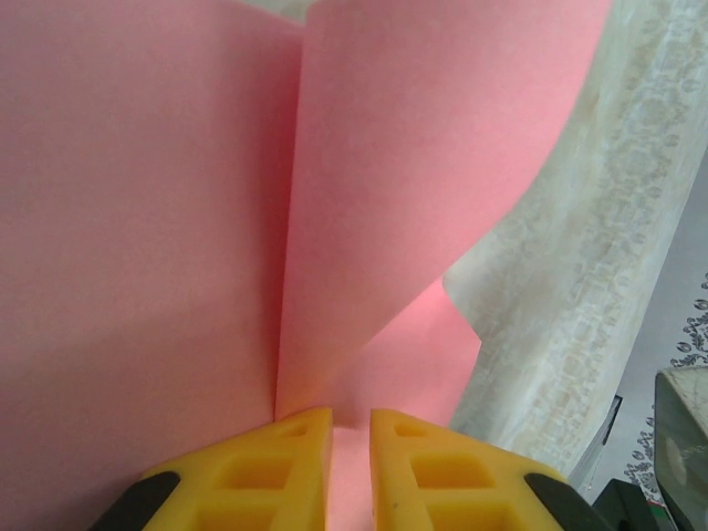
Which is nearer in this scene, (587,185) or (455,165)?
(455,165)

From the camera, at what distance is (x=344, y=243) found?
7.2 cm

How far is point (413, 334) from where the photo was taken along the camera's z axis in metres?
0.099

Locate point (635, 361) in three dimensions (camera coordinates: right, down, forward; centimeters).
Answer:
(37.8, 12.0, 56.4)

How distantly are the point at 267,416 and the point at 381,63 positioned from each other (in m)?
0.061

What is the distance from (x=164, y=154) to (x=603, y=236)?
0.235 meters

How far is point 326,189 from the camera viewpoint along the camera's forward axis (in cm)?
6.7

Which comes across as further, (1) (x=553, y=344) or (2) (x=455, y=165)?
(1) (x=553, y=344)

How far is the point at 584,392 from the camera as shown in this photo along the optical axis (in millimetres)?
350

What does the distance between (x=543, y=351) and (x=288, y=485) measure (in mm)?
183

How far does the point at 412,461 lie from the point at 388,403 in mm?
33

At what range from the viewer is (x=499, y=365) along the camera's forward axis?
0.555 feet

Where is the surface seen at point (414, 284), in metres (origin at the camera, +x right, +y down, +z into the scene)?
(0.013, 0.003, 0.083)

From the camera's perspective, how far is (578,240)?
0.194m

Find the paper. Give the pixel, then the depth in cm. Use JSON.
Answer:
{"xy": [155, 221], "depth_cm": 5.3}

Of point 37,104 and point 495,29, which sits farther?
point 495,29

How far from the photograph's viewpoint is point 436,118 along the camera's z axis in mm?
68

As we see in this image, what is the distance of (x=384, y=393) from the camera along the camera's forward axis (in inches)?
3.86
